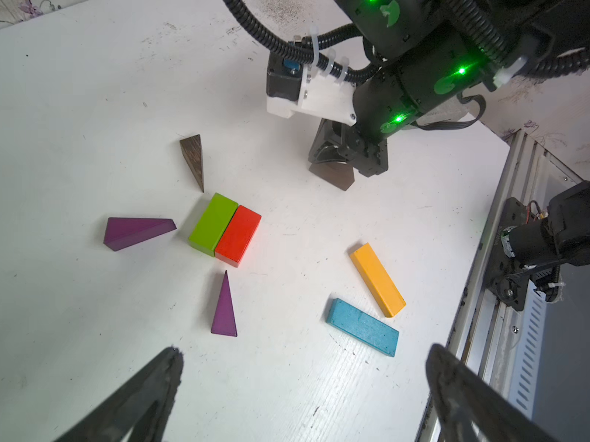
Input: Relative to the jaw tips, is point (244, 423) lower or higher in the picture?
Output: lower
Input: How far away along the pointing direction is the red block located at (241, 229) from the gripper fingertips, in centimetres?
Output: roughly 18.5 centimetres
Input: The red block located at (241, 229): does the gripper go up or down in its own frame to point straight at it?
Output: down
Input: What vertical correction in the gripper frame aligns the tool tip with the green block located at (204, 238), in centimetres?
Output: 5.3 centimetres down
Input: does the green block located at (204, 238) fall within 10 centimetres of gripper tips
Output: nope
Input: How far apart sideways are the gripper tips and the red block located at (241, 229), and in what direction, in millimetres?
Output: 72 millimetres left
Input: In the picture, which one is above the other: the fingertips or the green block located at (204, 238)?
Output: the green block located at (204, 238)
